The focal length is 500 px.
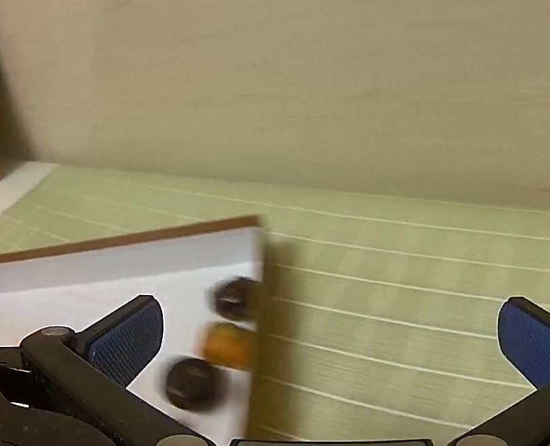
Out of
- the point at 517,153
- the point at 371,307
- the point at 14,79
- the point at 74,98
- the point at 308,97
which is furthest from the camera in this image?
the point at 14,79

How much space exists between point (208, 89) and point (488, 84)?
283 millimetres

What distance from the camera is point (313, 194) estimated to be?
1.611ft

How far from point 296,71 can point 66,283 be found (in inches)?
11.54

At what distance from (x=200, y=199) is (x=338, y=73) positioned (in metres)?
0.20

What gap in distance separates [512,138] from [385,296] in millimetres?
171

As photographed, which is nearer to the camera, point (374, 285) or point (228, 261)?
point (374, 285)

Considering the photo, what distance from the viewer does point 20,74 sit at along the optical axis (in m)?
0.69

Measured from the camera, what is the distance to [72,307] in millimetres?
429

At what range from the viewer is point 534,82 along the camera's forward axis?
350mm

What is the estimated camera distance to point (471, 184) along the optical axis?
1.414 ft

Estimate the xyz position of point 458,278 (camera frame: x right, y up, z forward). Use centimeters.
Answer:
(13.2, -4.2, 35.4)

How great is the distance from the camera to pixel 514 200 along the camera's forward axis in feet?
1.37

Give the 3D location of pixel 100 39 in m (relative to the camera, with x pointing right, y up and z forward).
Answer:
(-0.212, 0.213, 0.560)

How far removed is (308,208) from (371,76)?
134 millimetres

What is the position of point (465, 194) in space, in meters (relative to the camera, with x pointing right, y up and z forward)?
(0.171, 0.024, 0.440)

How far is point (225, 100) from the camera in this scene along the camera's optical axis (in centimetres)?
51.9

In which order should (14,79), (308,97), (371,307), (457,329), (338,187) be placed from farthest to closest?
1. (14,79)
2. (338,187)
3. (308,97)
4. (371,307)
5. (457,329)

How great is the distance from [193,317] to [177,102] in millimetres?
267

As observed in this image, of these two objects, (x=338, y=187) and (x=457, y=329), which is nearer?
(x=457, y=329)

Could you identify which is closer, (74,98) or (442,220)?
(442,220)

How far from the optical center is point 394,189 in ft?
1.56

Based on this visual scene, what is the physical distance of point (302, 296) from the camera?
1.258 ft
